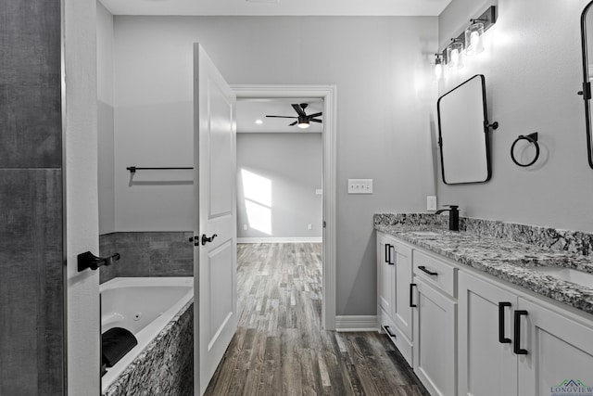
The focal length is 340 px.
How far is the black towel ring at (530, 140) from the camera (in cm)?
174.8
